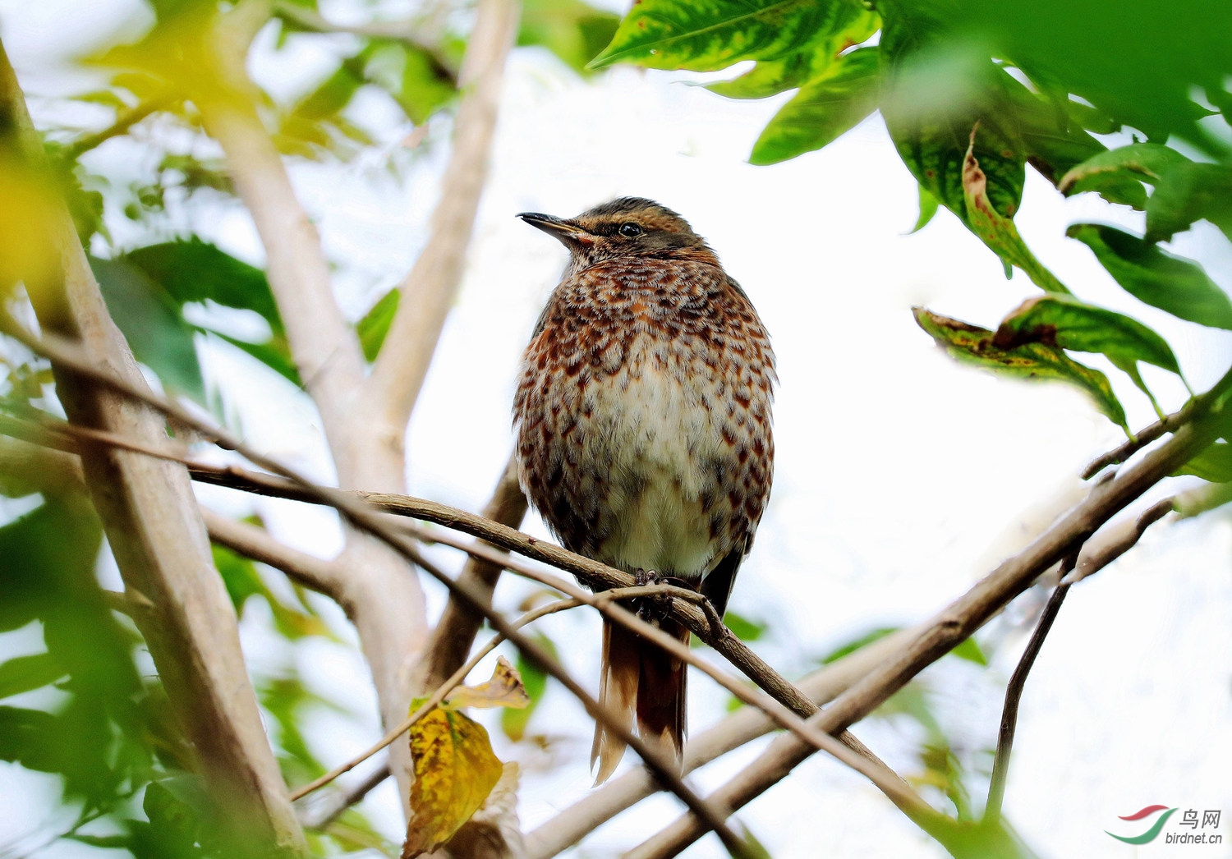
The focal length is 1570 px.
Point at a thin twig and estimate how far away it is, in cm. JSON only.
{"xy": [1017, 699], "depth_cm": 48.7}
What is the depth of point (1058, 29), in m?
0.331
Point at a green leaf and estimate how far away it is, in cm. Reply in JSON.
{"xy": [948, 112], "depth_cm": 47.7}
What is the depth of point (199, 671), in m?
0.537
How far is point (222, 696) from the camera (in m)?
0.538
